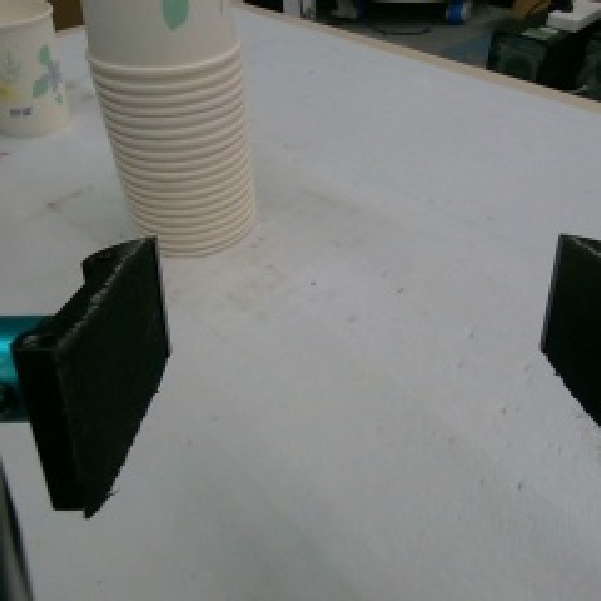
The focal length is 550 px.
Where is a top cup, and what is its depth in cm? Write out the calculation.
Position in the image: (148, 33)
Endpoints: (88, 33), (234, 33)
Size in pixels = 234 - 88 = 146 px
Real size ≈ 6.2 cm
Depth = focal length × real size / size in pixels = 550 × 6.2 / 146 = 23.4 cm
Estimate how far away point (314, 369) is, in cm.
23.8
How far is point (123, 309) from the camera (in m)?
0.090
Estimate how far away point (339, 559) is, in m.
0.178
